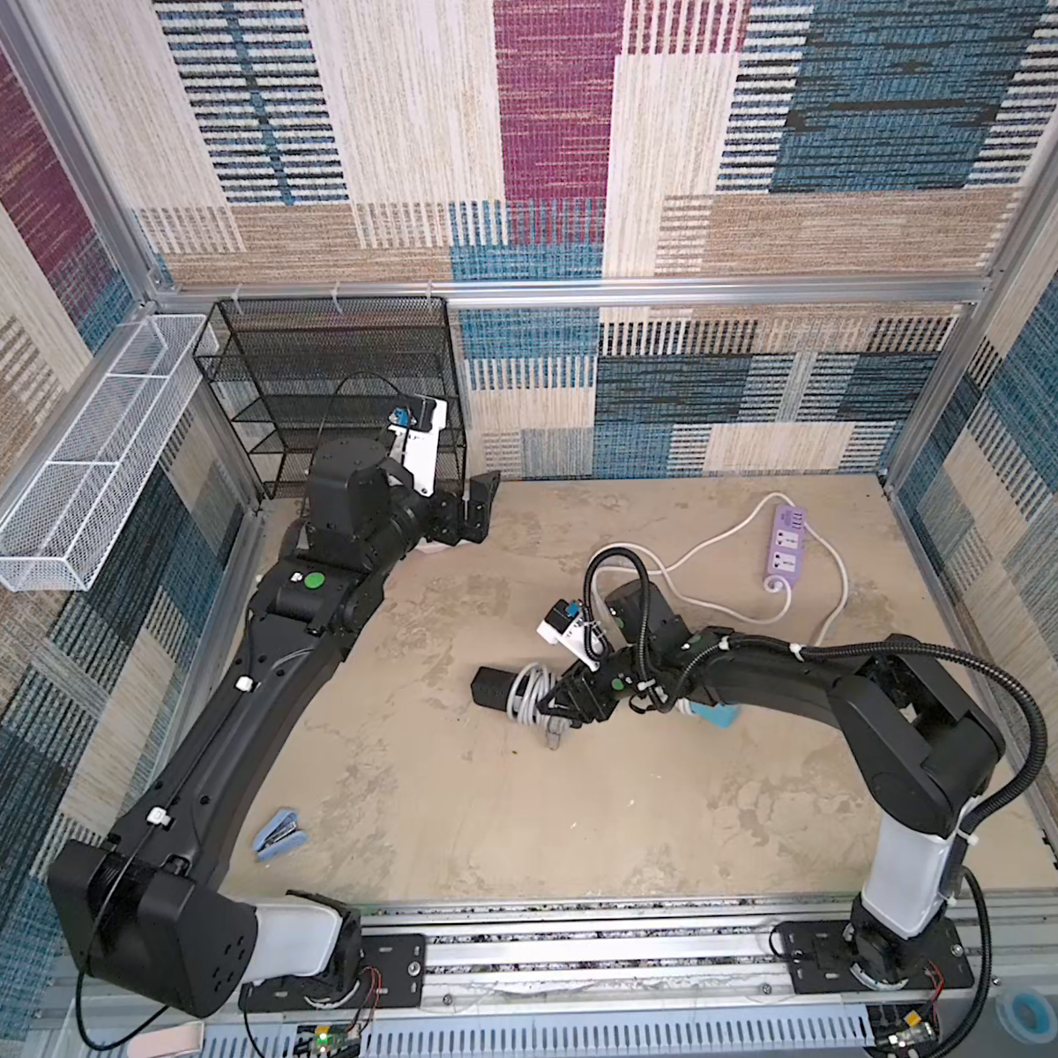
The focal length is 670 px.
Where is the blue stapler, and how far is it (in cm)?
(283, 835), 82.1 cm
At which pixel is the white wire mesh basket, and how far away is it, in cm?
(64, 528), 72.0 cm
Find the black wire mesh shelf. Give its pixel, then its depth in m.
(298, 380), 1.102 m
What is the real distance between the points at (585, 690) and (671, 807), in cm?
21.6
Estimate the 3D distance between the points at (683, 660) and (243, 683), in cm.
42.5
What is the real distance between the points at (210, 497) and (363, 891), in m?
0.692
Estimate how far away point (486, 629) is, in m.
1.046
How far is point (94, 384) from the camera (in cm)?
81.0
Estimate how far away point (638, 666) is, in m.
0.735
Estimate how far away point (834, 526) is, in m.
1.155
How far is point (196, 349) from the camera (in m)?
0.878
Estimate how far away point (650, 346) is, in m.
1.062
